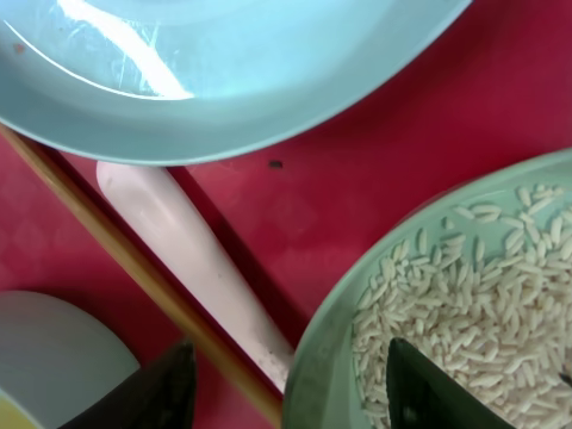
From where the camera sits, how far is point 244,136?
10.0 centimetres

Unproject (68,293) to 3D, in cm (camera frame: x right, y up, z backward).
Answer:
(-8.1, -3.0, -14.4)

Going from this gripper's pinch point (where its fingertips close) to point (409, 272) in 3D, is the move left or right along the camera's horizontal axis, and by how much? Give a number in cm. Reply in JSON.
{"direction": "right", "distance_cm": 3.3}

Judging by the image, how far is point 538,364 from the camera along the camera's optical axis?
109 mm

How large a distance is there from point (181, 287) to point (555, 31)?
127 mm

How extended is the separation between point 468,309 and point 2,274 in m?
0.166

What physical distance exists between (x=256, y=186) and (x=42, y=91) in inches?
2.76

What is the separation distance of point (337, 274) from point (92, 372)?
0.272ft

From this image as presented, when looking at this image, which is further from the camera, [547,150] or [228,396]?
[228,396]

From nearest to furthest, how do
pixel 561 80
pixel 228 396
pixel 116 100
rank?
pixel 561 80 → pixel 116 100 → pixel 228 396

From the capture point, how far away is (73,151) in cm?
10.5

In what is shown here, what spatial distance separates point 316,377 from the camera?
0.100 m

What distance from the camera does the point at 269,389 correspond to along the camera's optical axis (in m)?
0.132

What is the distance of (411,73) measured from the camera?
99 millimetres

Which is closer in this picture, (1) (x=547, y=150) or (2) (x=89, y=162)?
(1) (x=547, y=150)

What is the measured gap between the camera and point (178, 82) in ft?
0.359

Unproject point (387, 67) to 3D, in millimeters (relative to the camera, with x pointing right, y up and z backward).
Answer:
(21, 31, -81)

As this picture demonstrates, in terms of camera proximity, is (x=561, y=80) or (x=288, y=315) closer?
(x=561, y=80)

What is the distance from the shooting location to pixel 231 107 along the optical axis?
0.349 feet

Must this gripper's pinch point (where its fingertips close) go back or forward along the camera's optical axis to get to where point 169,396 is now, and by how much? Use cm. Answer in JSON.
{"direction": "back", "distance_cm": 1.9}

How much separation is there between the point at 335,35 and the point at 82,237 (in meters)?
0.107

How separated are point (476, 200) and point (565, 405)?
0.072 meters

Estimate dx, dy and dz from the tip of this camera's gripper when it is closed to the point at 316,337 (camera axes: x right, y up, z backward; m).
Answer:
(0.007, 0.004, -0.001)

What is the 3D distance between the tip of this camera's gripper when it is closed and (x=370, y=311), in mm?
27

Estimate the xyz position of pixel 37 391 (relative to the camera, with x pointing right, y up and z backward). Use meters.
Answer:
(-0.066, -0.047, -0.102)

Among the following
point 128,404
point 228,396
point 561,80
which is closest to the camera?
point 128,404

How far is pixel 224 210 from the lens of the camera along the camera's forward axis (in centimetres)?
12.1
